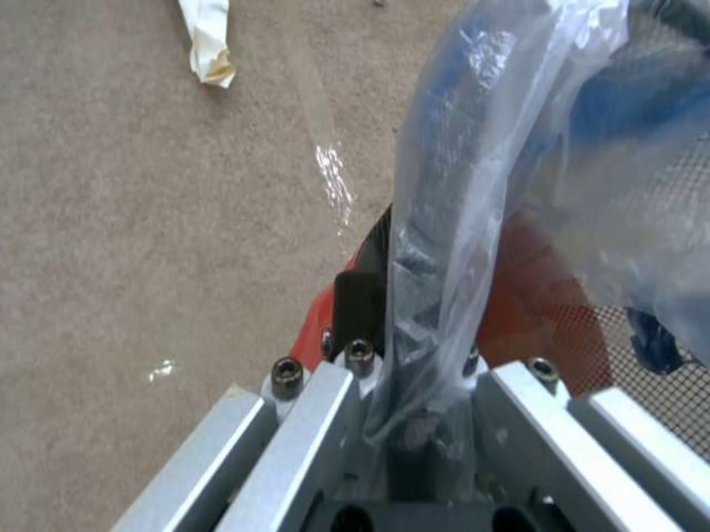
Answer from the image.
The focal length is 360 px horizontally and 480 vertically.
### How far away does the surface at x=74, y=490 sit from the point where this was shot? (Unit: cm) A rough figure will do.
Approx. 34 cm.

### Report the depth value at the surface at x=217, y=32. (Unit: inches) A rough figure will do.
Approx. 22 in.

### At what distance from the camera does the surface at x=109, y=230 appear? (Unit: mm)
Approx. 435 mm.

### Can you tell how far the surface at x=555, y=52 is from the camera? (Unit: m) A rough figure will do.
Approx. 0.09 m.

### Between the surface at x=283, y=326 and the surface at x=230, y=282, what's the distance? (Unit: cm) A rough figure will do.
Approx. 8 cm.

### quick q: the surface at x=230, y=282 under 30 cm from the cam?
No.

